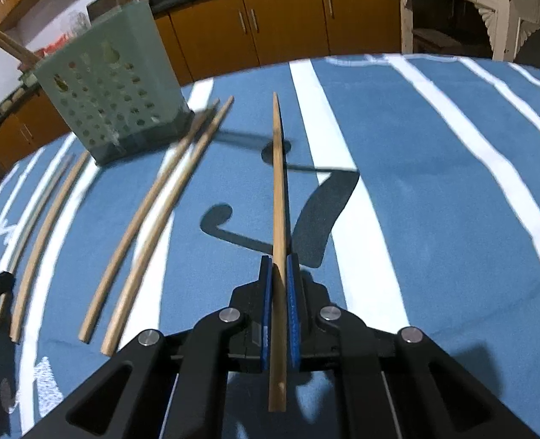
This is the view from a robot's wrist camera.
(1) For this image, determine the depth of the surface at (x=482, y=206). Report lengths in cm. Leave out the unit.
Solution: 12.9
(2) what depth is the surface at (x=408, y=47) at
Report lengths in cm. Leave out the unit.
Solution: 98.9
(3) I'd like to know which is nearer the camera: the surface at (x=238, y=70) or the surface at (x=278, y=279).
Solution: surface at (x=278, y=279)
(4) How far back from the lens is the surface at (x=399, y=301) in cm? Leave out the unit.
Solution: 11.4
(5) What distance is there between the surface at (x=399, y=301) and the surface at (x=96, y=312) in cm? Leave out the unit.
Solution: 18.2
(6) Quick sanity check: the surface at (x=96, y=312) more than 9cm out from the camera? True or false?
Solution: True
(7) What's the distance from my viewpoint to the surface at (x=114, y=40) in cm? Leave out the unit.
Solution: 14.7
